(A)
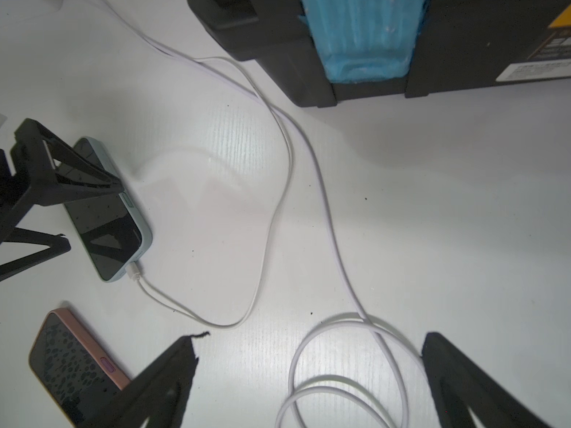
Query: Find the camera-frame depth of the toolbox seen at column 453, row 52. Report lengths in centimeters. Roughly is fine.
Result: 13 centimetres
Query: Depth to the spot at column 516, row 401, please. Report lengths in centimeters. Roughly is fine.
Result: 6 centimetres
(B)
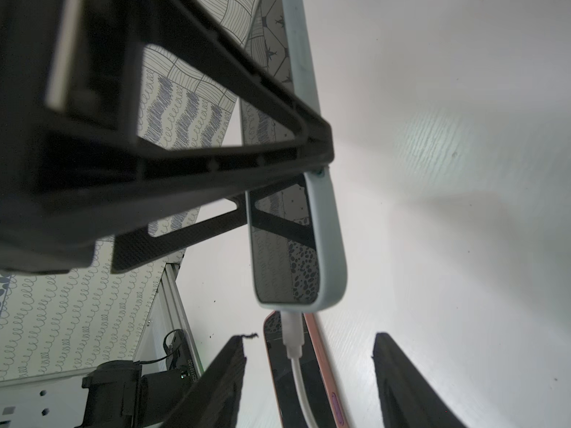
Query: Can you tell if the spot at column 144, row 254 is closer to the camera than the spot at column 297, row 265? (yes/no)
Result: No
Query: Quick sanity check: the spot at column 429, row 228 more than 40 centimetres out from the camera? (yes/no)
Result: No
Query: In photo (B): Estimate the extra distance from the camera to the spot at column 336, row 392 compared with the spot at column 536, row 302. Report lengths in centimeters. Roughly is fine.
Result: 8 centimetres
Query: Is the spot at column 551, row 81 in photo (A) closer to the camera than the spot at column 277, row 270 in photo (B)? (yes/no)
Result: No
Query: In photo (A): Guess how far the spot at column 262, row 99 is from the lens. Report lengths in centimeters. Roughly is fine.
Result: 24 centimetres
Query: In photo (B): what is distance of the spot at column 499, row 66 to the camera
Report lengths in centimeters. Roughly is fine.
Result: 16 centimetres
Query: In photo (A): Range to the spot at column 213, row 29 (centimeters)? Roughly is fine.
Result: 12 centimetres
